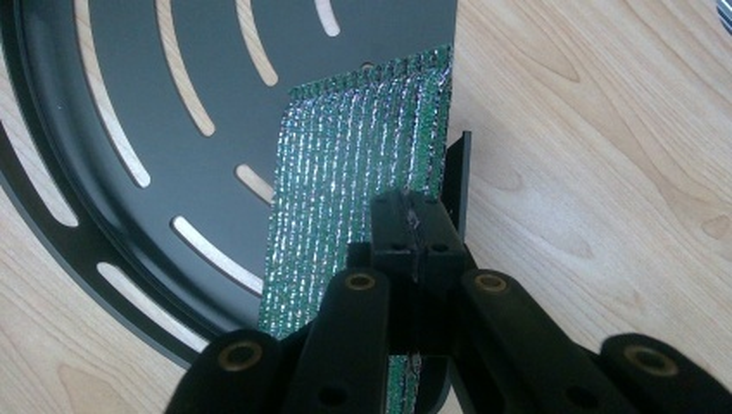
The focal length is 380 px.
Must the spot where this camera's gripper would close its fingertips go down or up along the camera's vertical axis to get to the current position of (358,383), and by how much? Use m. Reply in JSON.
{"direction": "down", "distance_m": 0.017}

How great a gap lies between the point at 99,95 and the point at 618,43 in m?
0.269

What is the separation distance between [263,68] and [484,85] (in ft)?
0.371

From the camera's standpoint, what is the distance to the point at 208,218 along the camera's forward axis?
185mm

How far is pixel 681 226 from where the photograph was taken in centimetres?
19.4

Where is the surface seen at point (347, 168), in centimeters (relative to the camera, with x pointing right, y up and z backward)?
(-0.7, 1.5, -15.1)

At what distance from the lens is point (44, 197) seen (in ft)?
0.566

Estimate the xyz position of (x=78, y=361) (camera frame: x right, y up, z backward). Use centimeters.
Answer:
(-13.9, -7.5, -18.0)

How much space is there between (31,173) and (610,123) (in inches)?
11.25

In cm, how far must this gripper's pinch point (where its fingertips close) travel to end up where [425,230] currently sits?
2.6

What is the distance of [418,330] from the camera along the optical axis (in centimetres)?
8.1

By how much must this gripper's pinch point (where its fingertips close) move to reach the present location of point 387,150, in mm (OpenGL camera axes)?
(-1, 26, -21)

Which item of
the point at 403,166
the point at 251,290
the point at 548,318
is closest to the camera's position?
the point at 548,318

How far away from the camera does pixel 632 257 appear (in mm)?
192

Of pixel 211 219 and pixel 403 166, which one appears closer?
pixel 403 166

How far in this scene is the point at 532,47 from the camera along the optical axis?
0.640ft

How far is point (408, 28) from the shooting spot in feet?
0.630

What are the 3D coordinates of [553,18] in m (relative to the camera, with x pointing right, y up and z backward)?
(0.099, 0.099, -0.196)

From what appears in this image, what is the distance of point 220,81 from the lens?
0.188 m

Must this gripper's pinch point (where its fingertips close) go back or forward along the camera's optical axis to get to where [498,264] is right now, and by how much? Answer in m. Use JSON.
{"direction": "forward", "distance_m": 0.078}

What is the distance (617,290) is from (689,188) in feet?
0.217

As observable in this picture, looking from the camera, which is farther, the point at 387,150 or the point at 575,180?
the point at 575,180

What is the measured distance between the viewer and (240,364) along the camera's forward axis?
56 millimetres

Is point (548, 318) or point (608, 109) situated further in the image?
point (608, 109)

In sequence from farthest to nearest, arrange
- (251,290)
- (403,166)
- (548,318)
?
(251,290), (403,166), (548,318)
